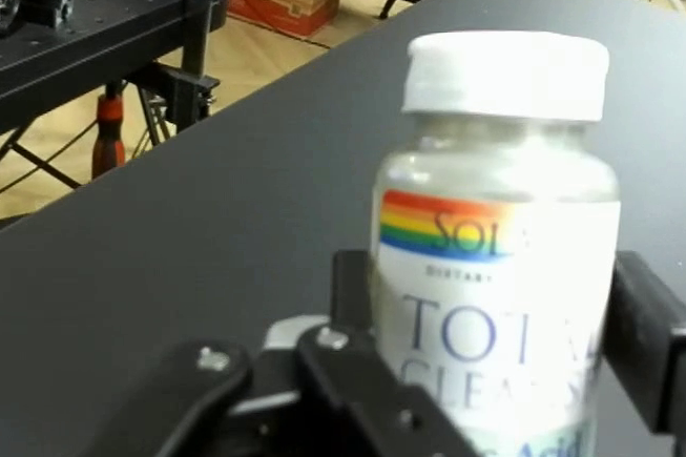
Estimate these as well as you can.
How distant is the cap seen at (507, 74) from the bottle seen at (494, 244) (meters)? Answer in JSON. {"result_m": 0.031}
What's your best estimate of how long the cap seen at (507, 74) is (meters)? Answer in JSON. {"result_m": 0.037}
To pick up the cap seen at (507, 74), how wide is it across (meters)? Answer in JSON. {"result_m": 0.015}
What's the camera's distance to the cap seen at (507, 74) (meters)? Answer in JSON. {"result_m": 0.138}
